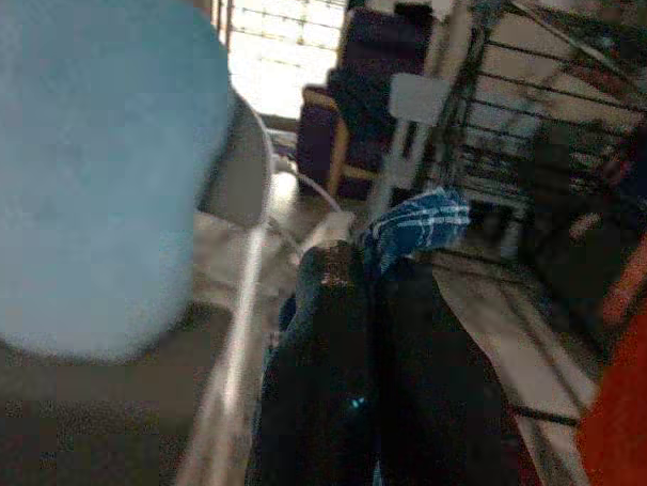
Query: What's the camera depth reading for pixel (204, 364), in centimeters? Digits only.
Result: 54.4
Query: How far is pixel (190, 209) located from pixel (468, 84), in centimeters? Digits only.
Result: 78.6
Query: Say the depth of pixel (151, 307). (in centimeters) Digits only.
Result: 51.7
Query: Pixel (115, 426): less than 20 cm from camera? Return a boolean.
Result: false
Query: Any idea how far pixel (2, 102) is from pixel (201, 387), in centimeters? Digits only.
Result: 38.1
Query: Pixel (2, 102) is less than 100 cm from camera, true? Return a boolean.
Result: true
Query: Pixel (468, 84) and pixel (190, 209): which of them is farther from the lens?
Result: pixel (468, 84)
Query: Distance of pixel (201, 387) from the lens, in centimeters? Digits only.
Result: 51.5
